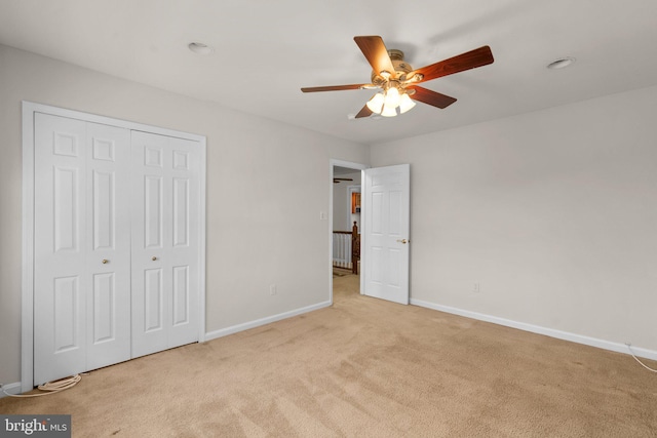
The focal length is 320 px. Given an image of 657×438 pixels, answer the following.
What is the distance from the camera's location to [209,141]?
338cm

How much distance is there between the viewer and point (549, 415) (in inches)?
83.7

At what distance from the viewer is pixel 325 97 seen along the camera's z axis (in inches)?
126

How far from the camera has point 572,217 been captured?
11.1 ft

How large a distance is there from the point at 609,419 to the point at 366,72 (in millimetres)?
3025

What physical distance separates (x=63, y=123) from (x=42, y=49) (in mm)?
525

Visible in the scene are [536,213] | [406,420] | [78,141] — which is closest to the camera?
[406,420]

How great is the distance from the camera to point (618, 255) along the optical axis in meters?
3.13

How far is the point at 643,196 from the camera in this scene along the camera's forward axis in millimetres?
3014

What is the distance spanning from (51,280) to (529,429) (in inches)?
141

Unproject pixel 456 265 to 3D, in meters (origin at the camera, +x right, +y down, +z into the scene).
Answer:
(1.74, 0.63, 4.31)

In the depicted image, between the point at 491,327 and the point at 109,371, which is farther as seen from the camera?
the point at 491,327

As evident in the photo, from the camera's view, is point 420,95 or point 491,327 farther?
point 491,327

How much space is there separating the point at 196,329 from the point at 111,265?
106 centimetres

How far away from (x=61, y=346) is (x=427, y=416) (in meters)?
2.84

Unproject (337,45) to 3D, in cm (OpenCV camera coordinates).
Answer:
(6, -124, 225)

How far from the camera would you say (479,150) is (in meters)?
4.08

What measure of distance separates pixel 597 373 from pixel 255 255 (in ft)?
11.4

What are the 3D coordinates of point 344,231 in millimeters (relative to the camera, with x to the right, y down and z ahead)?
(448, 347, 8914)

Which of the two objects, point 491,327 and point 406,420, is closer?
point 406,420

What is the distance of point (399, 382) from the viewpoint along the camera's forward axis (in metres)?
2.54

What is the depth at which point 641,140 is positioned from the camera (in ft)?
9.93

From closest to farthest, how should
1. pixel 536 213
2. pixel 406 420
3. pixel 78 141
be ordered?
pixel 406 420
pixel 78 141
pixel 536 213
